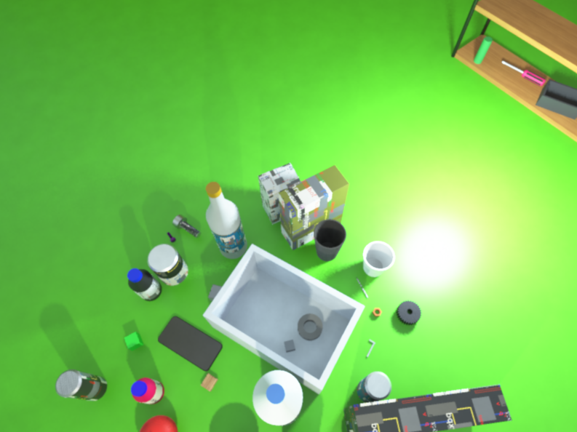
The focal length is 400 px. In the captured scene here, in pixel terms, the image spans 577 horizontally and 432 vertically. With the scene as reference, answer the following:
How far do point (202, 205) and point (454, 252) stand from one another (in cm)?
70.9

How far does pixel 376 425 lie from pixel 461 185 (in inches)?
28.98

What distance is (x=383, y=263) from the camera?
41.69 inches

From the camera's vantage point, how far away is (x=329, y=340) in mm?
978

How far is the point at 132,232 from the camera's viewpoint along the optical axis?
1128 mm

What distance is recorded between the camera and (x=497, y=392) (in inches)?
29.39

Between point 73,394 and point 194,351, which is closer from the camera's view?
point 73,394

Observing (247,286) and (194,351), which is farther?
(247,286)

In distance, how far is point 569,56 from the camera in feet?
3.727

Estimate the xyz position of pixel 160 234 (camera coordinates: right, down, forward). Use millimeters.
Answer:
(-356, 52, 1123)

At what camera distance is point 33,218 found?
115.5cm

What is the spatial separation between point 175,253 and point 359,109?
75.4cm

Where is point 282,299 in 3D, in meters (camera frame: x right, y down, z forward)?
(-0.015, 0.212, 1.027)

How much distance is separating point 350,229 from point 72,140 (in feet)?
3.009

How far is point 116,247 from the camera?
110.7 centimetres

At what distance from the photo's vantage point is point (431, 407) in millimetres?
737

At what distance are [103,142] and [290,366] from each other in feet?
3.007

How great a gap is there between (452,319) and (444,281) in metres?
0.099

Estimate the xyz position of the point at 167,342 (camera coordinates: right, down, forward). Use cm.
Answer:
(-29.3, 30.6, 97.8)

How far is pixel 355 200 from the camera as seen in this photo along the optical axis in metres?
1.162

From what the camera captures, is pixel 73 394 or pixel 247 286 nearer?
pixel 73 394
